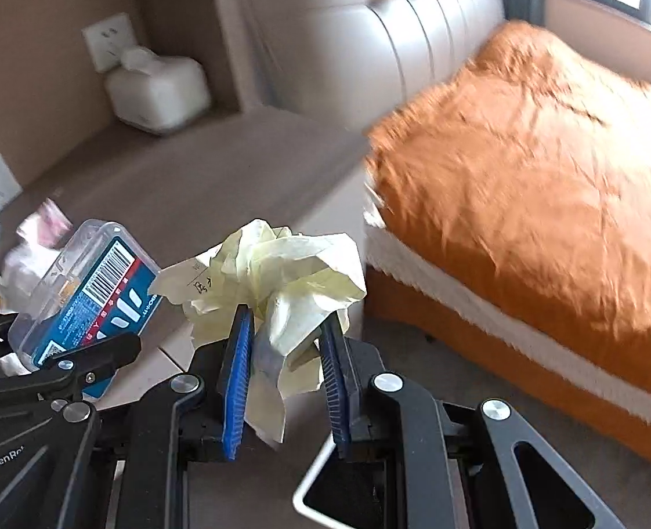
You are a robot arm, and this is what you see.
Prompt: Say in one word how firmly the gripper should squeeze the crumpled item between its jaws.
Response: Gently

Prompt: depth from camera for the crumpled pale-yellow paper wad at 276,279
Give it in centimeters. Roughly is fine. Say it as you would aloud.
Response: Twelve centimetres

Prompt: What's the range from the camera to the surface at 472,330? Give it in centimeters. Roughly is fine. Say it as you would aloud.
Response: Seventy-five centimetres

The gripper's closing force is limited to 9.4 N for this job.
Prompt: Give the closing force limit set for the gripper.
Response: 9.4 N

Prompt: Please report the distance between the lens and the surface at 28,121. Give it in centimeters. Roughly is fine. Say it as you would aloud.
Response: Thirty-eight centimetres

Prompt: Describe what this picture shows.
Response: A black robot gripper is at a crumpled pale-yellow paper beside a bed with orange bedding, with a clear plastic container with a blue label on the left and a white object near a wall outlet.

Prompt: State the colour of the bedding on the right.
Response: The bedding is orange with a pale band.

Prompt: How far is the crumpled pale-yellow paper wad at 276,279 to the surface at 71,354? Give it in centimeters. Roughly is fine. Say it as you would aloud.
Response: Ten centimetres

